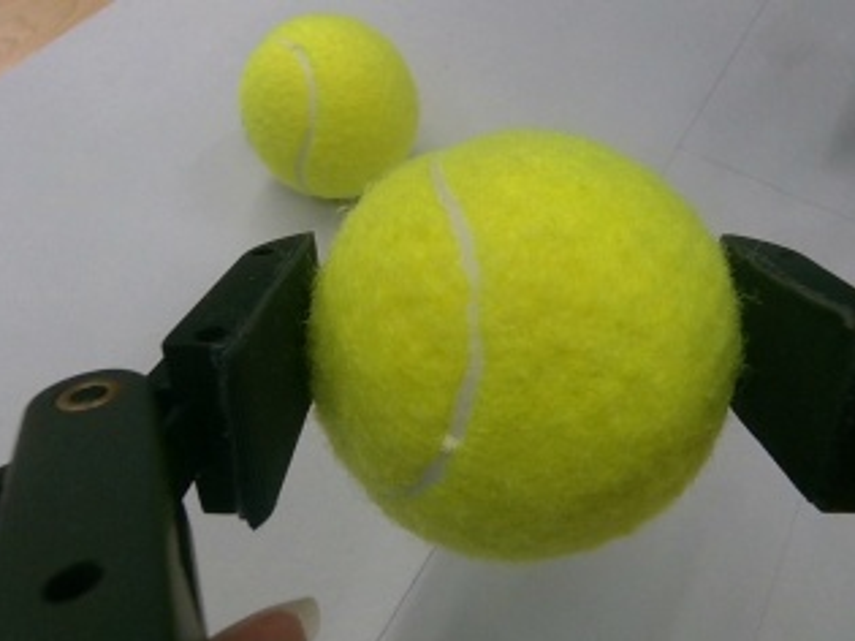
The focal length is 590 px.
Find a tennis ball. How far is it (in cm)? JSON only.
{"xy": [527, 335], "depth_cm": 7.8}
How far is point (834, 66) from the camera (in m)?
0.294
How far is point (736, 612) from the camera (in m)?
0.171
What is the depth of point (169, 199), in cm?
24.6
